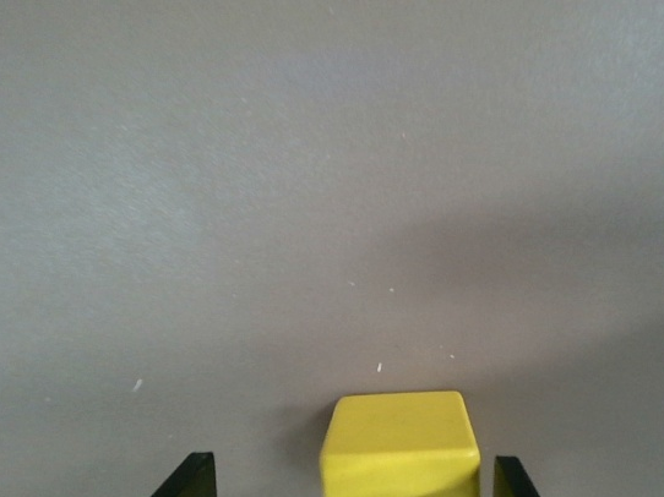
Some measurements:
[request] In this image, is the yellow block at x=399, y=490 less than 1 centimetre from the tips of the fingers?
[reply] no
